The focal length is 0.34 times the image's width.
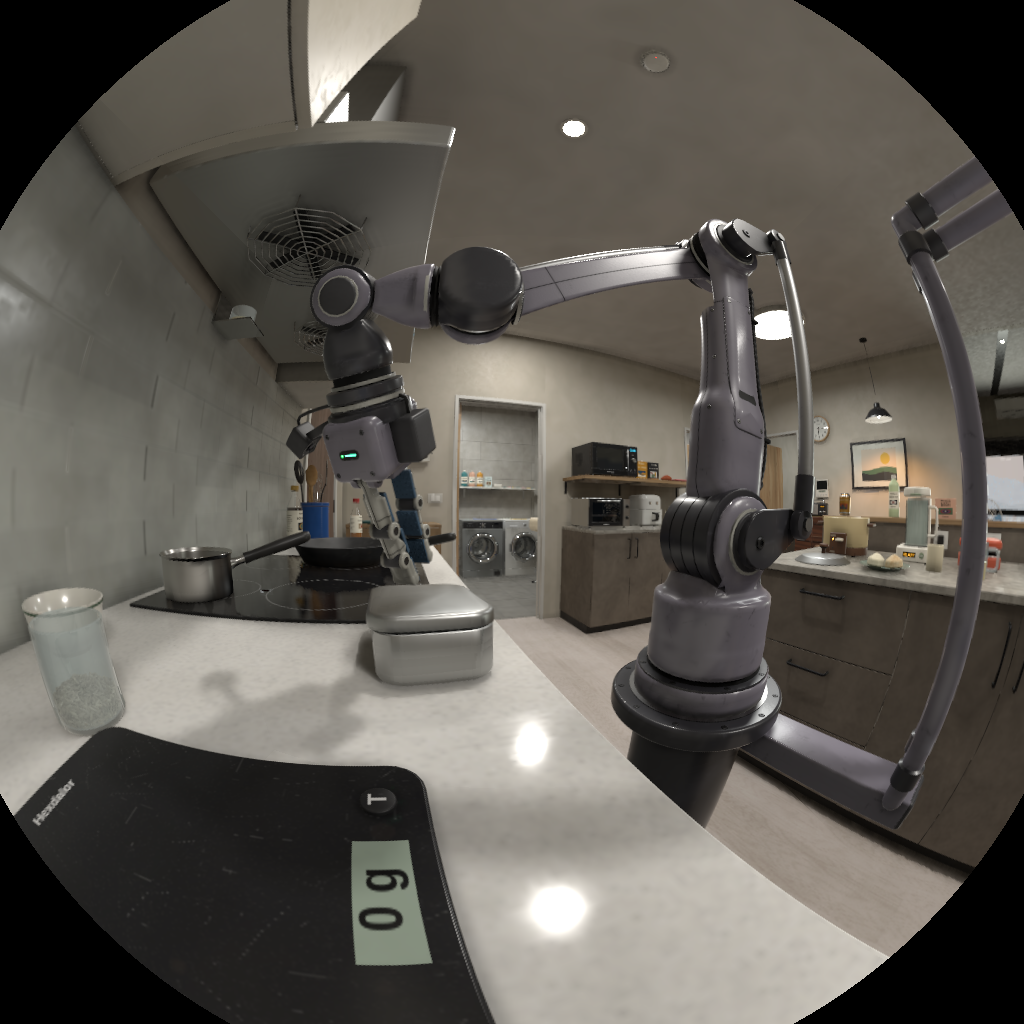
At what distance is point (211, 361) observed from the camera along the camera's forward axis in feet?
1.811

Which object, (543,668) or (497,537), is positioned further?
(497,537)

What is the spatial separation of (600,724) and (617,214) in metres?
2.703

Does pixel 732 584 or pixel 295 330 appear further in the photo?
pixel 295 330

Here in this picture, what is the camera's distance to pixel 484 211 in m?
1.447

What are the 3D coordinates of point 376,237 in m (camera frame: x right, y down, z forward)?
(-0.250, -0.506, 0.477)

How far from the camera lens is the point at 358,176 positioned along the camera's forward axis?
0.320m

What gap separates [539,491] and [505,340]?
1.470m

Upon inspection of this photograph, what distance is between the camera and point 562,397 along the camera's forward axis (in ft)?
10.623

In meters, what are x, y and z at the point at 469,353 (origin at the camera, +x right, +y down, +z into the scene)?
(-0.384, -1.431, 2.948)

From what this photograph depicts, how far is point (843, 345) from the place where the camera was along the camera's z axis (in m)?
2.072

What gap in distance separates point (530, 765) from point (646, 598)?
3030 mm

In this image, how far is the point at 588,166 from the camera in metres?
1.074

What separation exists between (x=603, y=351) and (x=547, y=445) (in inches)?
49.29

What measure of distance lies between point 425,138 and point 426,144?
14mm

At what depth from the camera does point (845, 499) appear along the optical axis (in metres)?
1.222

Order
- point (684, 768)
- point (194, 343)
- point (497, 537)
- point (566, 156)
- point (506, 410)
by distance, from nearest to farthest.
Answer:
point (684, 768) < point (194, 343) < point (566, 156) < point (497, 537) < point (506, 410)

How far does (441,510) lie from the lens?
291.2 centimetres

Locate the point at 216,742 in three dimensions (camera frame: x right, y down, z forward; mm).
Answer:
(-193, 150, 136)

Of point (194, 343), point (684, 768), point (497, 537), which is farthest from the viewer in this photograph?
point (497, 537)

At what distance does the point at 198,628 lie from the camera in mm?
299

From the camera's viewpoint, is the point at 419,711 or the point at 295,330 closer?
the point at 419,711

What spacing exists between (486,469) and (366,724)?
555.9cm
